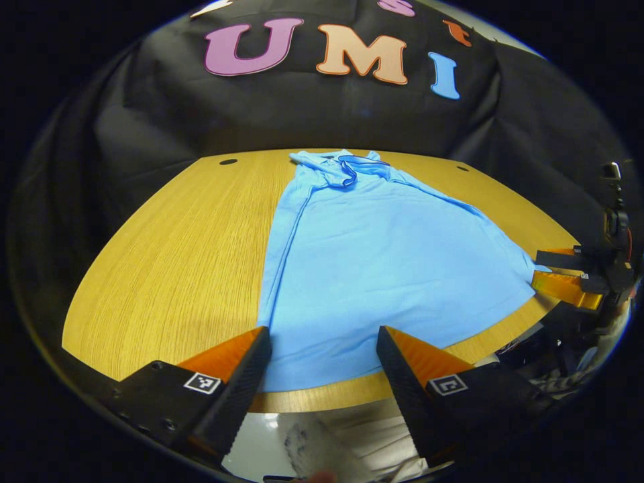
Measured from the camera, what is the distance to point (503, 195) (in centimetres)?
46.6

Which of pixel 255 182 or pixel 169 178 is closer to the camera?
pixel 255 182

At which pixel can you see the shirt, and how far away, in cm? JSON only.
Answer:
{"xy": [366, 269], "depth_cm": 21.2}

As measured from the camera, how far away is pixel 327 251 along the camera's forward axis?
0.23 m

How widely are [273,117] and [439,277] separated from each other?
26.95 inches

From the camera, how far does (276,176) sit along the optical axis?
431 mm

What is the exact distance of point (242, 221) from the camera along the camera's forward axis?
11.05 inches

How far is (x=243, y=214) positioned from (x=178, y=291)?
16.0 centimetres

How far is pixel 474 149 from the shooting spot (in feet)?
2.36

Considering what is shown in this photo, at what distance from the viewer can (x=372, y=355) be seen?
0.14m

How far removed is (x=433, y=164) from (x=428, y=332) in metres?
0.70

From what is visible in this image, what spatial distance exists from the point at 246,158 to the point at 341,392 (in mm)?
646

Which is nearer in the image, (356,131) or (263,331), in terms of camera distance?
(263,331)

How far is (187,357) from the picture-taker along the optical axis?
0.12m

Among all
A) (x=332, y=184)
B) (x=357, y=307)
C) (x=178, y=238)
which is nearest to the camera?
(x=357, y=307)

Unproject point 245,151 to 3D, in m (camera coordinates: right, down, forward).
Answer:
(-0.260, -0.348, 0.643)

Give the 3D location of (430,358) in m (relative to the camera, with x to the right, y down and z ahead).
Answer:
(0.060, 0.073, 0.091)

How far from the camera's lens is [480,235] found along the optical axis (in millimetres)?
269
